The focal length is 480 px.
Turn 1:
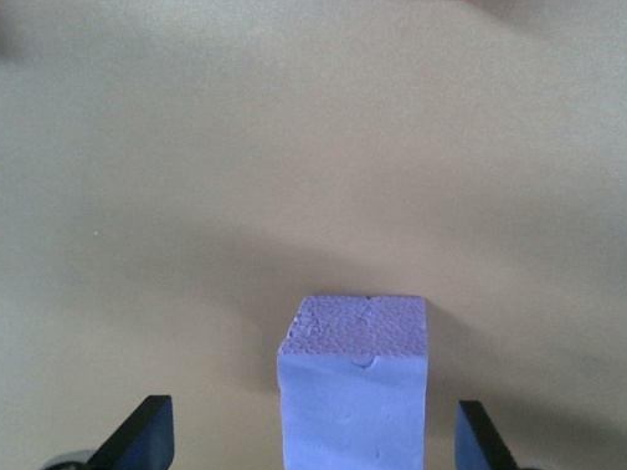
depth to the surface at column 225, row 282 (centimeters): 25
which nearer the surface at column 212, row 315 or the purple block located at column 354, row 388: purple block located at column 354, row 388
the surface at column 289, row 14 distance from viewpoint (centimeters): 20
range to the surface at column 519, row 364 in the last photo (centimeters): 23
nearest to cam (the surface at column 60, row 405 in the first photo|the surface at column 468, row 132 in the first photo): surface at column 468, row 132 in the first photo
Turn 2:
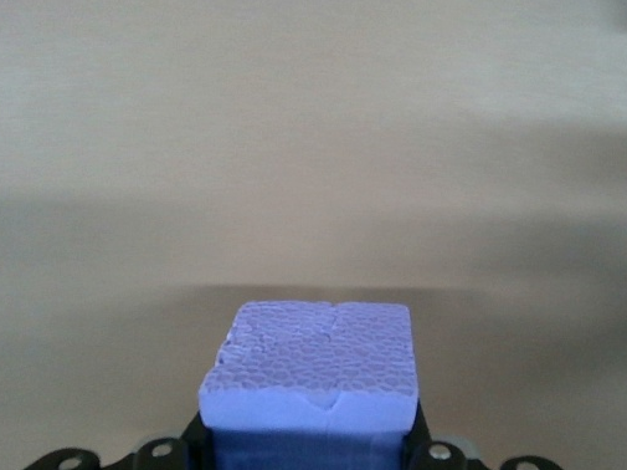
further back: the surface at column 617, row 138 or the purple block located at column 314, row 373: surface at column 617, row 138
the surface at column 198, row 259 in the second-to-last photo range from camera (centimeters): 25
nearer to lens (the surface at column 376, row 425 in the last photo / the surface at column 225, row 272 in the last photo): surface at column 376, row 425 in the last photo
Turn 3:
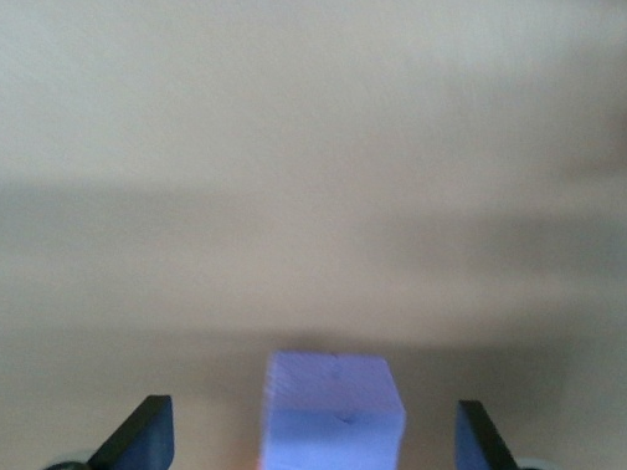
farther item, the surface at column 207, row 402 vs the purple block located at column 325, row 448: surface at column 207, row 402
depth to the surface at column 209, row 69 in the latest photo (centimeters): 22
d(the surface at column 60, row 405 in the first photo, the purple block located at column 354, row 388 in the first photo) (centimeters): 20
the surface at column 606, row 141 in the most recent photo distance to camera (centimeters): 23
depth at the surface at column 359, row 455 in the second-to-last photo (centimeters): 12
